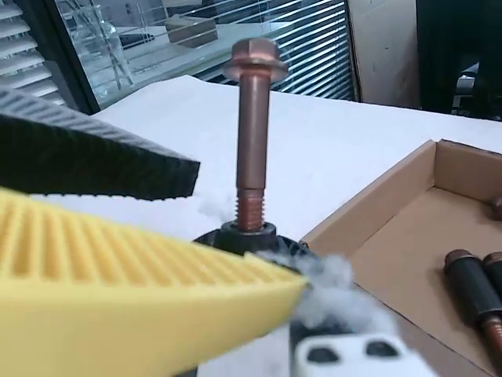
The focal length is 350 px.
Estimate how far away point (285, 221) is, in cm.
30.6
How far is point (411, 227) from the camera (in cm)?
27.4
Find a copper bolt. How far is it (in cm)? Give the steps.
Location: (253, 78)
Endpoints: (255, 38), (255, 230)
Size in pixels = 230 - 38 = 192 px
True size ≈ 6.2 cm
Depth = focal length · true size / size in pixels = 350 · 6.2 / 192 = 11.3 cm
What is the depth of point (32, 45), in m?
0.59
